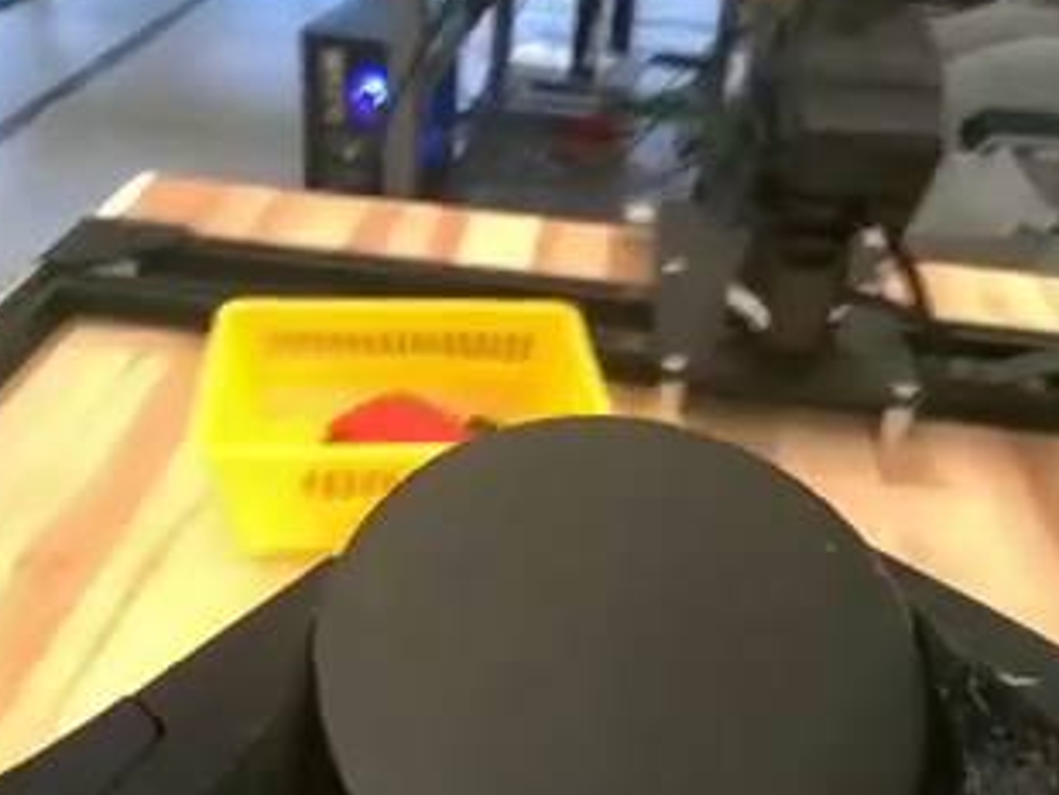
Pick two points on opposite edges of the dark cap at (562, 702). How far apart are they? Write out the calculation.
Actual span: about 4.5 cm
Edges: (320, 702), (923, 702)
Span in the image = 923 - 320 = 603 px
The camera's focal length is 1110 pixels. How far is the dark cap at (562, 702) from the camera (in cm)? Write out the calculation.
Distance from the camera = focal length * actual span / span in the image = 1110 * 4.5 / 603 = 8.3 cm
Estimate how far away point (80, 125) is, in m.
3.116
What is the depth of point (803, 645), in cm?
8.3
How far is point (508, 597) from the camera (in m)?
0.084
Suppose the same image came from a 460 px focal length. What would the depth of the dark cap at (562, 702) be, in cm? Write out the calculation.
Distance from the camera = focal length * actual span / span in the image = 460 * 4.5 / 603 = 3.4 cm
